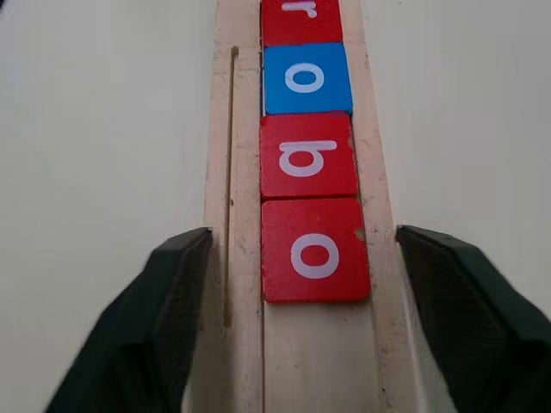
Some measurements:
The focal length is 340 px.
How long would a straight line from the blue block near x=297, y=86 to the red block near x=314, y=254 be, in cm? 5.7
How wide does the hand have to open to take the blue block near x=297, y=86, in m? 0.028
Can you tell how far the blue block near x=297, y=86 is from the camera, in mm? 113
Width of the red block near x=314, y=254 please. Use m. 0.028
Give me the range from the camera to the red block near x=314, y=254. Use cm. 9.3
